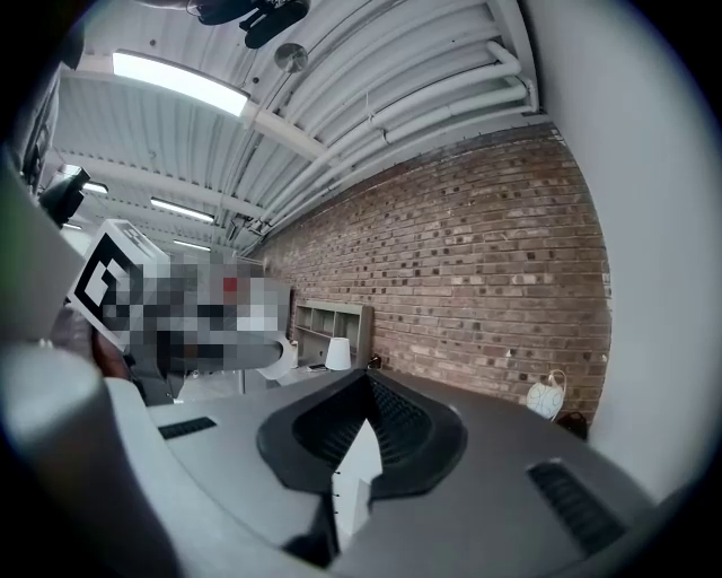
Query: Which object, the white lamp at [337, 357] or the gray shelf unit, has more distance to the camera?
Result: the gray shelf unit
